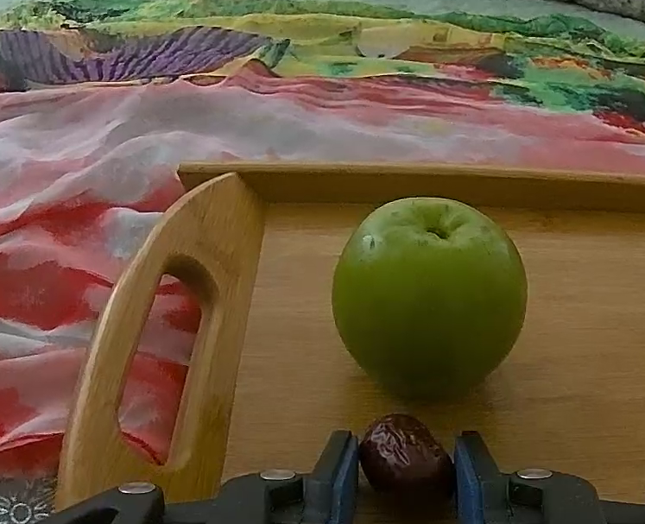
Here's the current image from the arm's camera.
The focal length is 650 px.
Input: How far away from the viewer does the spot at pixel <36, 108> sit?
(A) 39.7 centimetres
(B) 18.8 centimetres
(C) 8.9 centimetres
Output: A
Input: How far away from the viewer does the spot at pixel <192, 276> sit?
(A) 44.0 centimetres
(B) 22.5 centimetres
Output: B
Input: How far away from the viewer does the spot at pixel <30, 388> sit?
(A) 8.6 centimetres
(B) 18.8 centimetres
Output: B
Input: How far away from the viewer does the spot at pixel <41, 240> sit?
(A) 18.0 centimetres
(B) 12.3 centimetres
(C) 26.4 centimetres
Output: C
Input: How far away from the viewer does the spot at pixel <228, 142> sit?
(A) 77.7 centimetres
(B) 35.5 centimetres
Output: B
